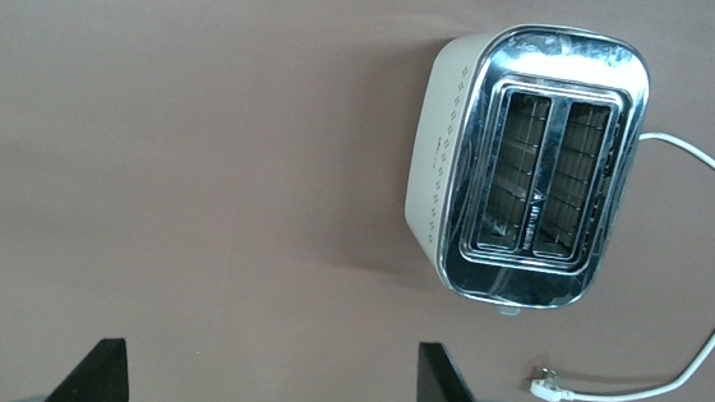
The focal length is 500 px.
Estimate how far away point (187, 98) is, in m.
0.588
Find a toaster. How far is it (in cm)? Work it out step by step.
Pixel: (531, 116)
Opposite edges: (486, 300), (554, 25)
Apparent span = √((554 − 486)² + (300 − 25)²) = 283 px
Actual span ≈ 24.6 cm
Distance from the camera = focal length × actual span ÷ apparent span = 500 × 24.6 ÷ 283 = 43.5 cm
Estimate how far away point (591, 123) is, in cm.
43.4
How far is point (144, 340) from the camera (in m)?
0.656
